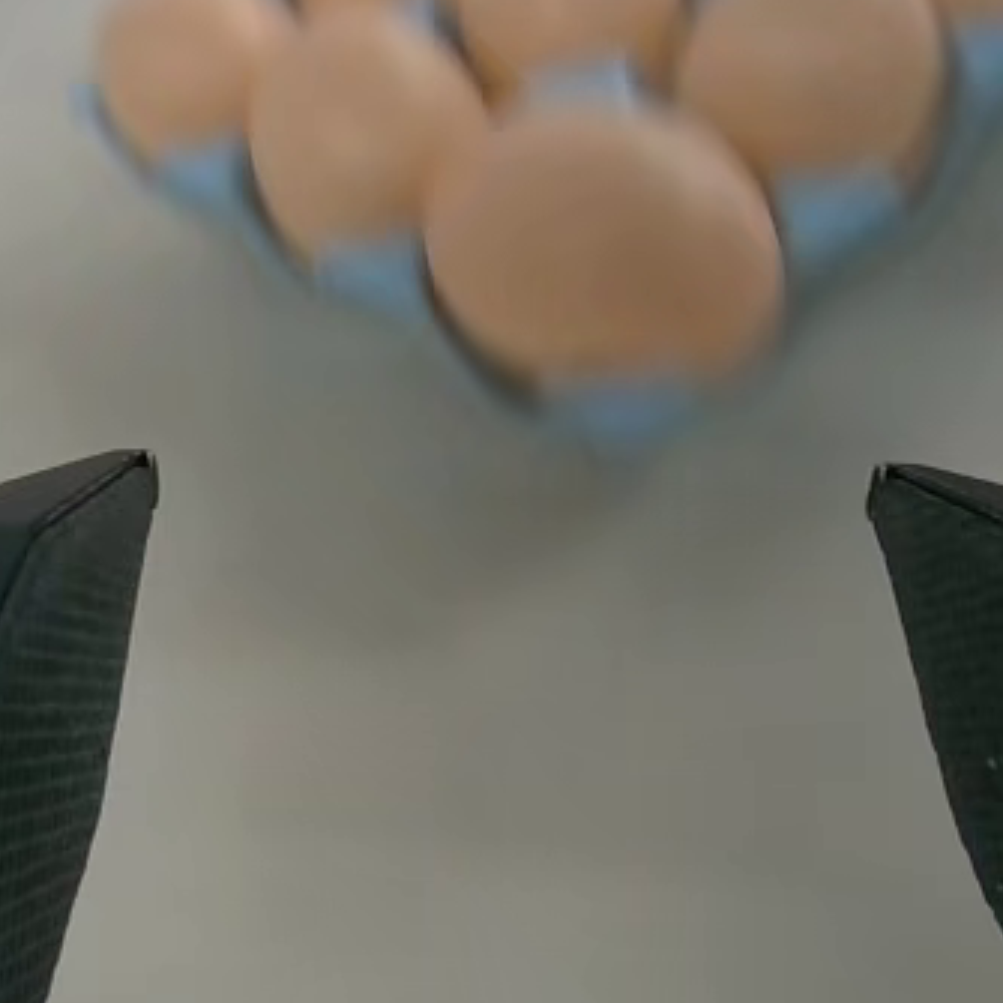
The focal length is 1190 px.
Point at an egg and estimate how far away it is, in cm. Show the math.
Pixel: (603, 247)
Endpoints: (430, 256), (773, 232)
Span in pixels = √((773 − 430)² + (256 − 232)²) = 344 px
Real span ≈ 4.6 cm
Depth = focal length × real span ÷ span in pixels = 1190 × 4.6 ÷ 344 = 15.9 cm
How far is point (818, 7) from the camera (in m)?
0.169
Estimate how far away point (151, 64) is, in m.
0.194
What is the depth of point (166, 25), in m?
0.196
